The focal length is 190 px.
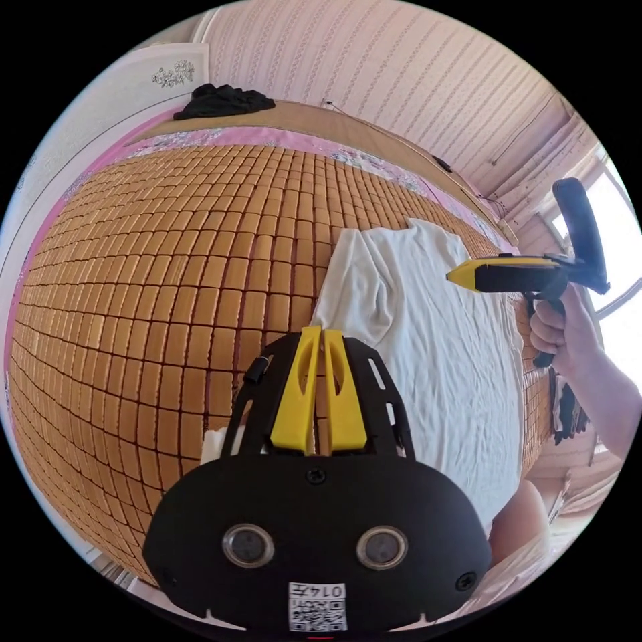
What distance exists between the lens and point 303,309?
197 mm

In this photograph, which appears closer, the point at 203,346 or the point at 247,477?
the point at 247,477

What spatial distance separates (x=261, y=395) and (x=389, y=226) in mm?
354

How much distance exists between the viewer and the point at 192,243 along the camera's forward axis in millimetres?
186

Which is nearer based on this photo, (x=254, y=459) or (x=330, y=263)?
(x=254, y=459)

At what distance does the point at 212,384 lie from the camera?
0.489ft

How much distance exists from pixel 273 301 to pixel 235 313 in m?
0.041

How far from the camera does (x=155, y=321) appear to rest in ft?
0.488

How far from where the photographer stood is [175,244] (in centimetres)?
17.9

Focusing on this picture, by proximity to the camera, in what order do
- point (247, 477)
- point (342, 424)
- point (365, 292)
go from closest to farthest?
point (247, 477), point (342, 424), point (365, 292)

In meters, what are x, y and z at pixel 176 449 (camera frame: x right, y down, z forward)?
(-0.135, 0.111, 0.118)

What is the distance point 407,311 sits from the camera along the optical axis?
9.39 inches

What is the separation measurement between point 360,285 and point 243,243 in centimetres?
15.2

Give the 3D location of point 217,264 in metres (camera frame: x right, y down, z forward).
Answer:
(-0.121, -0.070, 0.186)

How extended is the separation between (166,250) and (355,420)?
0.266 m

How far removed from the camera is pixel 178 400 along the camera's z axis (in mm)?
134

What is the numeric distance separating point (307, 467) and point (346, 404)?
0.031 metres

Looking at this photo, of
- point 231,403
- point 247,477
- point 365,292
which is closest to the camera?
point 247,477

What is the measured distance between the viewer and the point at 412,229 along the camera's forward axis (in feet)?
1.071

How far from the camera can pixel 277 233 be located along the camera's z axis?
222mm

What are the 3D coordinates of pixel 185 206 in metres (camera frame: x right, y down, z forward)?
(-0.205, -0.178, 0.198)

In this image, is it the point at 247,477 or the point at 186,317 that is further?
the point at 186,317
